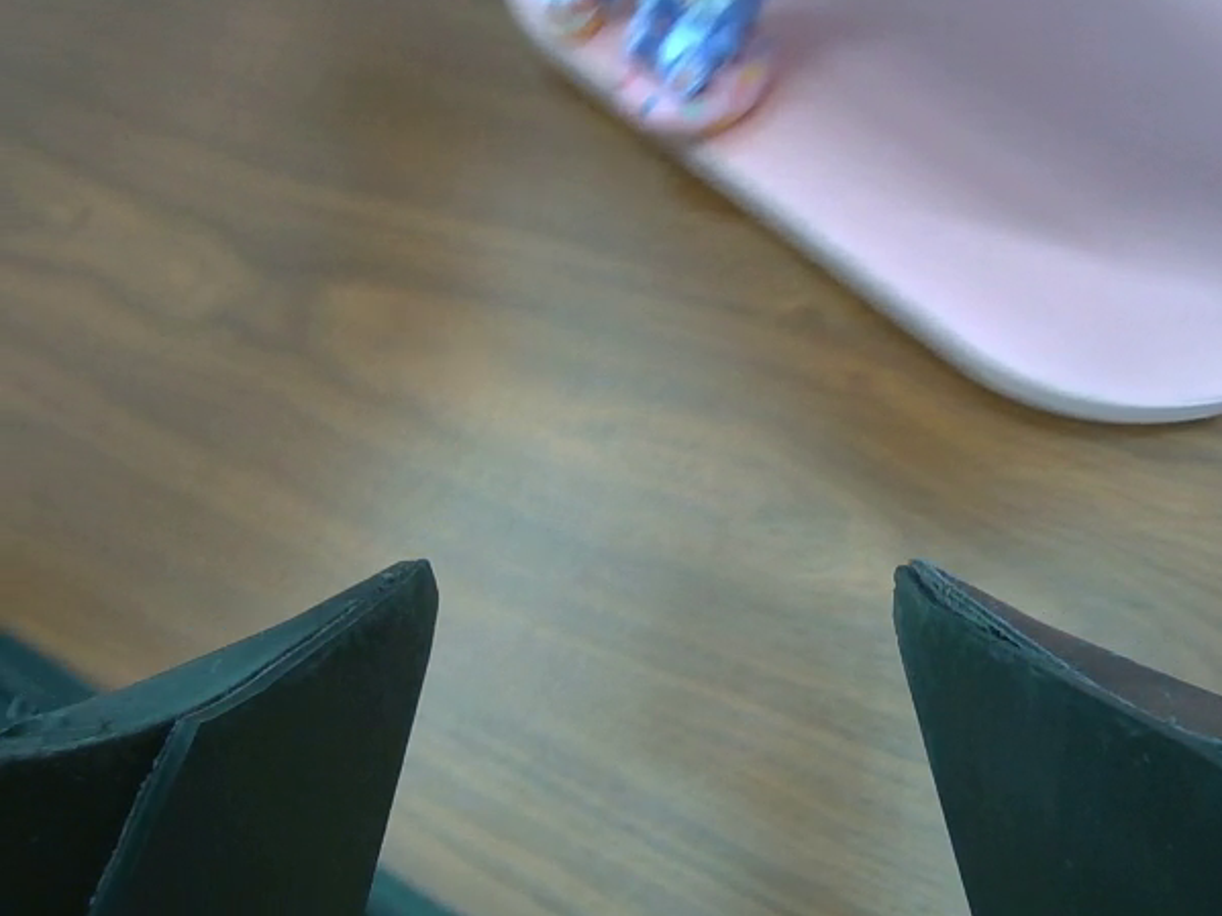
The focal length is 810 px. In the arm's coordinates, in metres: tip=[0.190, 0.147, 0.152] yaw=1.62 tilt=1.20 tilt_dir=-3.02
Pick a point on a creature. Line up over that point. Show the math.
Creature: pixel (694, 23)
Where the gripper would land: (739, 656)
Gap right in the picture ≈ -0.002 m
Gap up in the picture ≈ 0.217 m
Picture right, in the arm's axes = (cos(yaw), sin(yaw)) = (cos(1.62), sin(1.62)) = (-0.049, 0.999)
Picture up, in the arm's axes = (-sin(yaw), cos(yaw)) = (-0.999, -0.049)
Move = gap right × picture right + gap up × picture up = -0.002 × (-0.049, 0.999) + 0.217 × (-0.999, -0.049) = (-0.217, -0.013) m
Target = tip + move = (0.190, 0.147) + (-0.217, -0.013) = (-0.027, 0.134) m
Distance to move = √((-0.217)² + (-0.013)²) = 0.217 m
Already lined up (within 0.02 m)? 0.217 ≥ 0.02, so no
